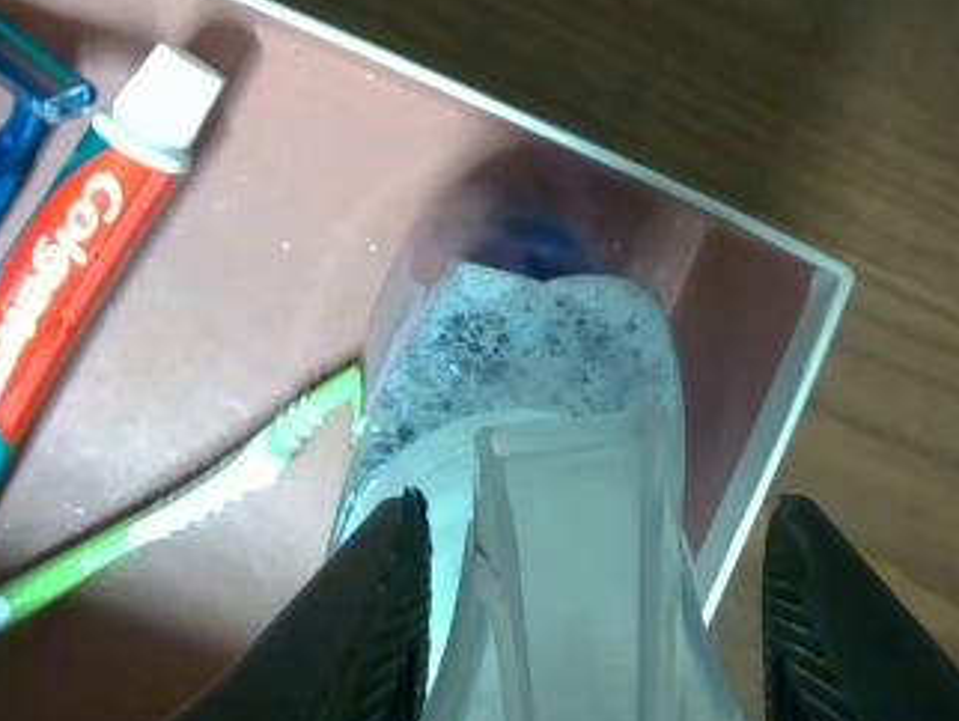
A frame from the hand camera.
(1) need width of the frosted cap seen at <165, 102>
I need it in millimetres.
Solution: I'd say 17 mm.
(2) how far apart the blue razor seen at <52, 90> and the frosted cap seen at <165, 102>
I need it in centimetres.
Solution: Around 2.2 cm.
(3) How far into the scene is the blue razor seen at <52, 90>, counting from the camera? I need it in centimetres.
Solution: Somewhere near 20.0 cm.
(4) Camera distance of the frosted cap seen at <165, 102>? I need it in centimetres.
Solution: The depth is 20.7 cm.
